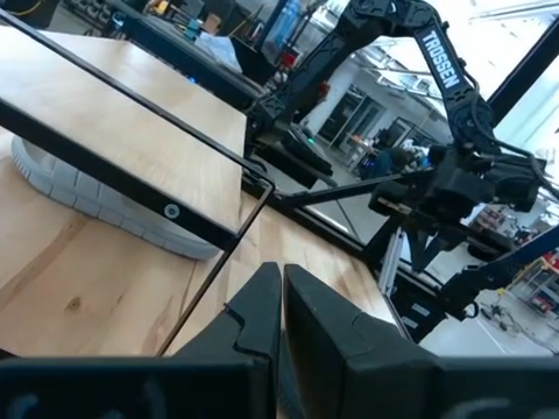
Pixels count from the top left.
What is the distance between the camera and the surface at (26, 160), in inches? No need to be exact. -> About 12 inches
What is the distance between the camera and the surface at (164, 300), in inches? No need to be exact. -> About 11 inches
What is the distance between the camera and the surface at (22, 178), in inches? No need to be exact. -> About 12 inches
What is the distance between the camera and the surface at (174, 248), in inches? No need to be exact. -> About 14 inches
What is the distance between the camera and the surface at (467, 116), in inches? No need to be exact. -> About 21 inches
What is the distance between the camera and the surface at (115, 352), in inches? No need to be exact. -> About 9 inches
